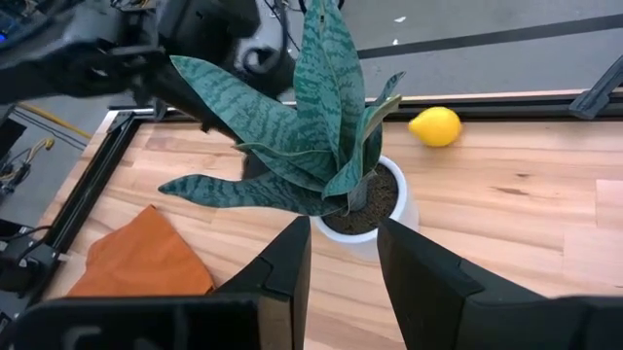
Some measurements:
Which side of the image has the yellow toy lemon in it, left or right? right
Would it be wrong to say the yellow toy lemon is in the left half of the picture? yes
